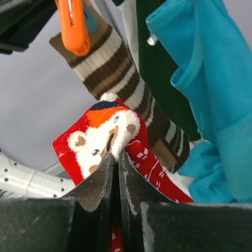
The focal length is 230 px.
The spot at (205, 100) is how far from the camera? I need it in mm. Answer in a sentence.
The camera sees the spot at (205, 100) at a depth of 289 mm.
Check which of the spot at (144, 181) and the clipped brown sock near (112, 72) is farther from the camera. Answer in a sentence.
Of the spot at (144, 181) and the clipped brown sock near (112, 72), the one farther from the camera is the clipped brown sock near (112, 72).
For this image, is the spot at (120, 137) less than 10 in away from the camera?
yes
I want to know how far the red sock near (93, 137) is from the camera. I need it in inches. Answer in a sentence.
The red sock near (93, 137) appears at a camera distance of 6.4 in.
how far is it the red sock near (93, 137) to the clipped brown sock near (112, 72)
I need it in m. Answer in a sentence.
A string stretched from the red sock near (93, 137) to the clipped brown sock near (112, 72) would measure 0.111 m.
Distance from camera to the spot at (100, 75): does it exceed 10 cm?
yes
